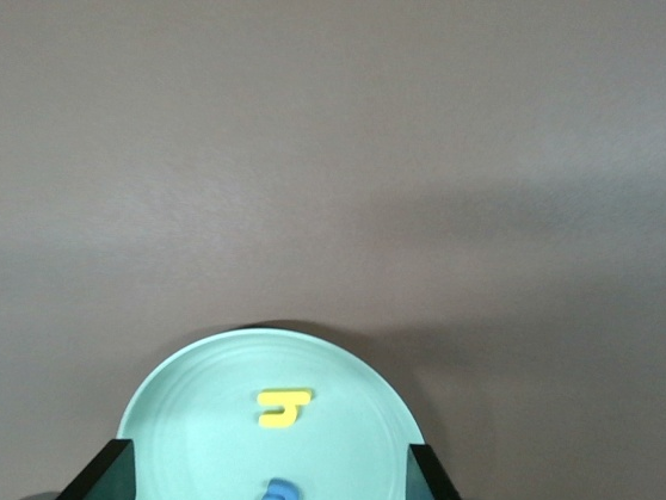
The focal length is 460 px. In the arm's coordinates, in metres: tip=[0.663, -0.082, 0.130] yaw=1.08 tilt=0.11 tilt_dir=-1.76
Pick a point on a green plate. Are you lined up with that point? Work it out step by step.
Green plate: pixel (208, 462)
Going straight down, the gripper lands at: (306, 365)
Error right in the image ~ -0.069 m
Error up in the image ~ -0.071 m
Image right, in the arm's axes = (cos(yaw), sin(yaw)) = (cos(1.08), sin(1.08)) = (0.471, 0.882)
Image up, in the arm's axes = (-sin(yaw), cos(yaw)) = (-0.882, 0.471)
Move = error right * image right + error up * image up = -0.069 * (0.471, 0.882) + (-0.071) * (-0.882, 0.471) = (0.030, -0.094) m
Target = tip + move = (0.663, -0.082) + (0.030, -0.094) = (0.693, -0.176) m
Length of the move = sqrt(0.030**2 + (-0.094)**2) = 0.099 m
Lined up (within 0.02 m)? 0.099 >= 0.02, so no
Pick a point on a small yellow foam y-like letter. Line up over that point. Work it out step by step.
Small yellow foam y-like letter: pixel (288, 399)
Going straight down, the gripper lands at: (306, 365)
Error right in the image ~ -0.012 m
Error up in the image ~ -0.022 m
Image right, in the arm's axes = (cos(yaw), sin(yaw)) = (cos(1.08), sin(1.08)) = (0.471, 0.882)
Image up, in the arm's axes = (-sin(yaw), cos(yaw)) = (-0.882, 0.471)
Move = error right * image right + error up * image up = -0.012 * (0.471, 0.882) + (-0.022) * (-0.882, 0.471) = (0.014, -0.021) m
Target = tip + move = (0.663, -0.082) + (0.014, -0.021) = (0.677, -0.103) m
Length of the move = sqrt(0.014**2 + (-0.021)**2) = 0.025 m
Lined up already (within 0.02 m)? 0.025 >= 0.02, so no
